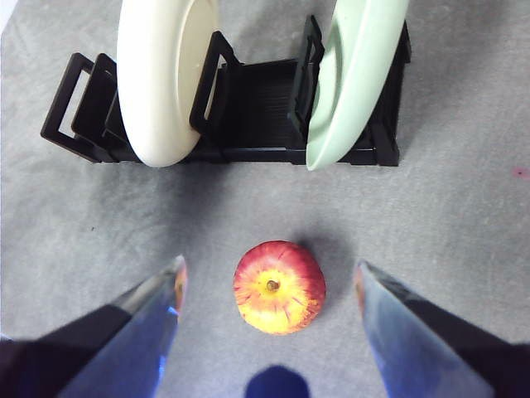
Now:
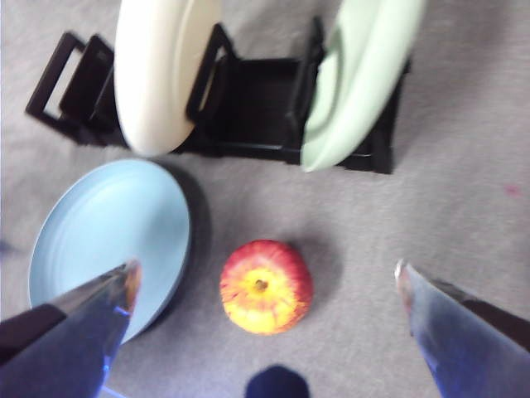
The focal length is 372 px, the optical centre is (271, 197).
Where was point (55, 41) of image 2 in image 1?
[65, 64]
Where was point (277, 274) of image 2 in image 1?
[287, 274]
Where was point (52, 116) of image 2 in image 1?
[67, 137]
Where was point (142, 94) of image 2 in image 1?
[144, 108]
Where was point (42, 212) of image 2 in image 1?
[64, 229]
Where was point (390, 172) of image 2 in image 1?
[396, 164]
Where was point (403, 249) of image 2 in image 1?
[414, 240]
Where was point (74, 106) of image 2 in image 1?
[87, 125]
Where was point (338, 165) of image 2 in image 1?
[342, 161]
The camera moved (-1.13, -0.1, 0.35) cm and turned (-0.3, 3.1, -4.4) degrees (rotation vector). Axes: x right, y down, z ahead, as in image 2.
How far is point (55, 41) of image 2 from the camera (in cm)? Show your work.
Same point in image 1: (65, 64)
Lens distortion: small
Corrected for the turn = (65, 64) rotated by (0.3, -3.1, 4.4) degrees = (49, 41)
Parallax in x = 49 − 55 = -6 px, too small to triangulate
Depth by eye ≈ 59.8 cm
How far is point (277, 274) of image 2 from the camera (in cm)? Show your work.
Same point in image 1: (287, 274)
Lens distortion: small
Corrected for the turn = (287, 274) rotated by (0.3, -3.1, 4.4) degrees = (261, 272)
Parallax in x = 261 − 277 = -16 px
Pixels from centre = 261 − 271 = -10 px
Depth = (focal length × move right − pixels from centre × move ahead) / parallax = (372 × (-1.13) − (-10) × 0.35) / (-16) = (-420.36 − (-3.5)) / (-16) = -416.86 / (-16) = 26.1 cm
